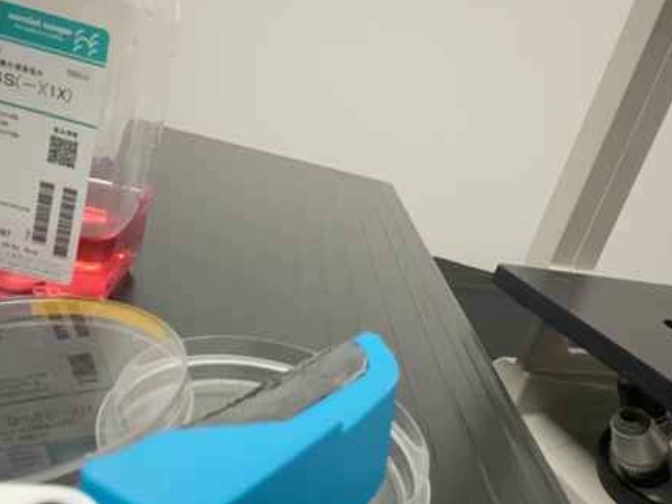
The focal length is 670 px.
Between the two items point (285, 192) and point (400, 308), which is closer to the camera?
point (400, 308)

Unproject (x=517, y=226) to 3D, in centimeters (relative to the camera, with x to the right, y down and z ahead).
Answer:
(28.1, -3.9, 108.4)

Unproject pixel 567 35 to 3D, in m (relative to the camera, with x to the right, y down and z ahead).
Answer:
(0.321, -0.304, 0.992)

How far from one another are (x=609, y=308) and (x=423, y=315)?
9.4 centimetres

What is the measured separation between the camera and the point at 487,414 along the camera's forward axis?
0.263m

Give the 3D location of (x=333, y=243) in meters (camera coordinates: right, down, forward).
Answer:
(-0.002, -0.005, 0.417)

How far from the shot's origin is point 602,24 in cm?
99.0

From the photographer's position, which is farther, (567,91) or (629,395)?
(567,91)

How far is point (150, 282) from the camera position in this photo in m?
0.292

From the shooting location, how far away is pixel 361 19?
971mm

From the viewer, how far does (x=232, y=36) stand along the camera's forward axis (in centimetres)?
97.1

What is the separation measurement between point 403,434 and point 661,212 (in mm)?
1005

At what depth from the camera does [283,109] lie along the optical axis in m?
1.007

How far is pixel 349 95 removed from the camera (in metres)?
1.005

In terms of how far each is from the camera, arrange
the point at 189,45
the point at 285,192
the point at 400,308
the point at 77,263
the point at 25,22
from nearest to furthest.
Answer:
the point at 25,22, the point at 77,263, the point at 400,308, the point at 285,192, the point at 189,45

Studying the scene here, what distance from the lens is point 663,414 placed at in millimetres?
355

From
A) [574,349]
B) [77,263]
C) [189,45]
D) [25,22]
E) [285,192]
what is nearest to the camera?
[25,22]

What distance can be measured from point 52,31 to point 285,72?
0.807 metres

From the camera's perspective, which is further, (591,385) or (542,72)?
(542,72)

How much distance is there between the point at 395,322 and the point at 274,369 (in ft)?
0.367

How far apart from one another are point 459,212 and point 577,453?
71.8 cm

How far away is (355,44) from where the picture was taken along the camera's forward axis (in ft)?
3.221

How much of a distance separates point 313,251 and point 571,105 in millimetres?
755
